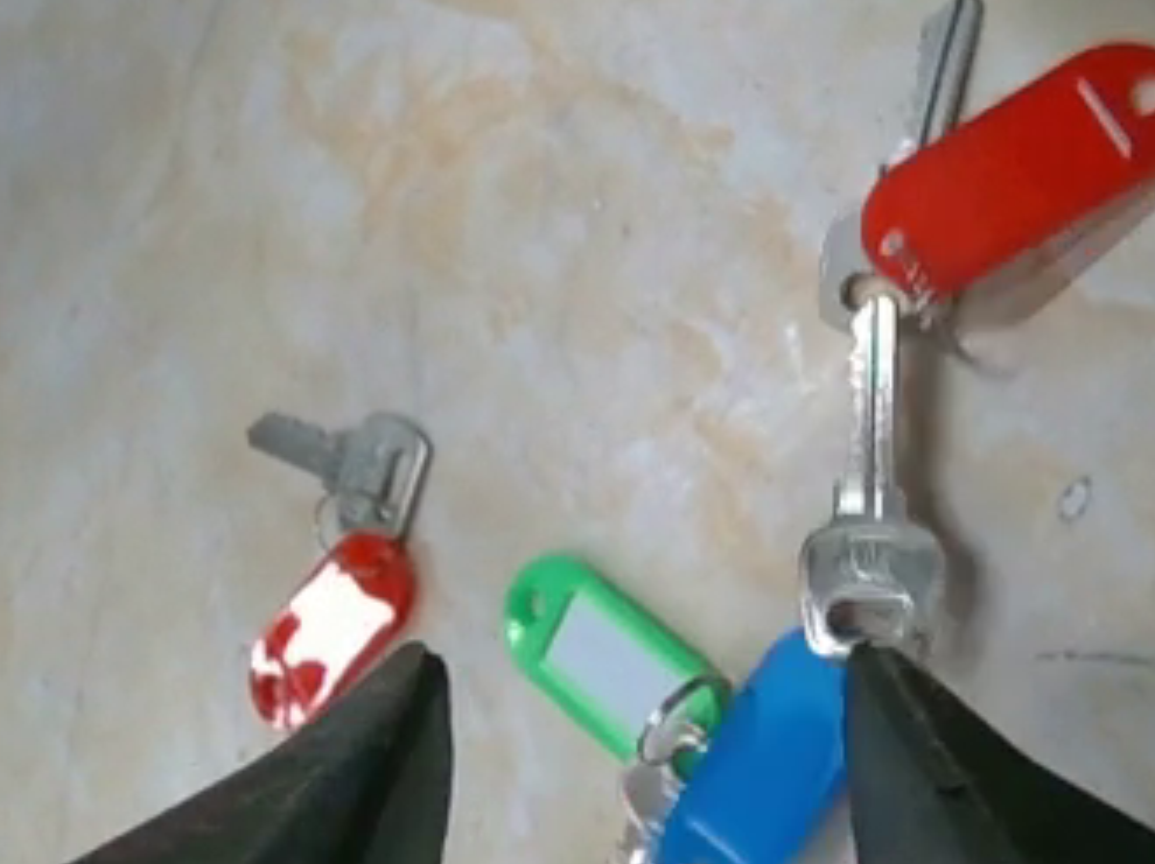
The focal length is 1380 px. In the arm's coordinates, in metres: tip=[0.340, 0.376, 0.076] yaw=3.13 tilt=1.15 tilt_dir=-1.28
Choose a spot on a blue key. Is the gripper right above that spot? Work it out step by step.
Blue key: at (761, 767)
Where the gripper would land: (890, 690)
Offset right in the image ≈ -0.015 m
Offset up in the image ≈ -0.010 m
Image right, in the arm's axes = (cos(yaw), sin(yaw)) = (cos(3.13), sin(3.13)) = (-1.000, 0.012)
Image up, in the arm's axes = (-sin(yaw), cos(yaw)) = (-0.012, -1.000)
Move = offset right × image right + offset up × image up = -0.015 × (-1.000, 0.012) + (-0.010) × (-0.012, -1.000) = (0.015, 0.010) m
Goal = tip + move = (0.340, 0.376) + (0.015, 0.010) = (0.355, 0.386) m
Length of the move = √(0.015² + 0.010²) = 0.018 m
Lined up (within 0.02 m)? 0.018 < 0.02, so yes
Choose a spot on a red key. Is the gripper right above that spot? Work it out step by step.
Red key: at (1027, 159)
Where the gripper would land: (890, 690)
Offset right in the image ≈ 0.027 m
Offset up in the image ≈ 0.073 m
Image right, in the arm's axes = (cos(yaw), sin(yaw)) = (cos(3.13), sin(3.13)) = (-1.000, 0.012)
Image up, in the arm's axes = (-sin(yaw), cos(yaw)) = (-0.012, -1.000)
Move = offset right × image right + offset up × image up = 0.027 × (-1.000, 0.012) + 0.073 × (-0.012, -1.000) = (-0.028, -0.073) m
Goal = tip + move = (0.340, 0.376) + (-0.028, -0.073) = (0.312, 0.303) m
Length of the move = √((-0.028)² + (-0.073)²) = 0.078 m
Lined up (within 0.02 m)? 0.078 ≥ 0.02, so no
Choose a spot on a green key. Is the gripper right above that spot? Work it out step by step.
Green key: at (607, 648)
Where the gripper would land: (890, 690)
Offset right in the image ≈ -0.049 m
Offset up in the image ≈ 0.007 m
Image right, in the arm's axes = (cos(yaw), sin(yaw)) = (cos(3.13), sin(3.13)) = (-1.000, 0.012)
Image up, in the arm's axes = (-sin(yaw), cos(yaw)) = (-0.012, -1.000)
Move = offset right × image right + offset up × image up = -0.049 × (-1.000, 0.012) + 0.007 × (-0.012, -1.000) = (0.049, -0.008) m
Goal = tip + move = (0.340, 0.376) + (0.049, -0.008) = (0.389, 0.368) m
Length of the move = √(0.049² + (-0.008)²) = 0.050 m
Lined up (within 0.02 m)? 0.050 ≥ 0.02, so no
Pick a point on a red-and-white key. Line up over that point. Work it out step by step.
Red-and-white key: at (327, 631)
Where the gripper would land: (890, 690)
Offset right in the image ≈ -0.116 m
Offset up in the image ≈ 0.014 m
Image right, in the arm's axes = (cos(yaw), sin(yaw)) = (cos(3.13), sin(3.13)) = (-1.000, 0.012)
Image up, in the arm's axes = (-sin(yaw), cos(yaw)) = (-0.012, -1.000)
Move = offset right × image right + offset up × image up = -0.116 × (-1.000, 0.012) + 0.014 × (-0.012, -1.000) = (0.116, -0.015) m
Goal = tip + move = (0.340, 0.376) + (0.116, -0.015) = (0.456, 0.361) m
Length of the move = √(0.116² + (-0.015)²) = 0.117 m
Lined up to begin with (within 0.02 m)? 0.117 ≥ 0.02, so no
